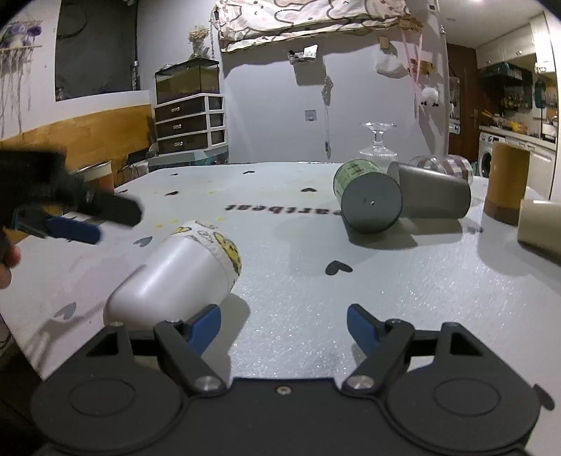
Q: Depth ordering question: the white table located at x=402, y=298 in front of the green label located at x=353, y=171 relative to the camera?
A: yes
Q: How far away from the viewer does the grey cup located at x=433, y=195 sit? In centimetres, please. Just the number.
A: 27.6
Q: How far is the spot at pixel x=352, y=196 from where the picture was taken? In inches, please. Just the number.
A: 10.4
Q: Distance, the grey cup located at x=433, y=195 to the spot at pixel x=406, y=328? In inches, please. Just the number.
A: 9.8
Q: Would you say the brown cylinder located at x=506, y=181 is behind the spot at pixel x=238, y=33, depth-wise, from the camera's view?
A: no
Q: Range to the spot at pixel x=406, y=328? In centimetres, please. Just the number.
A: 8.5
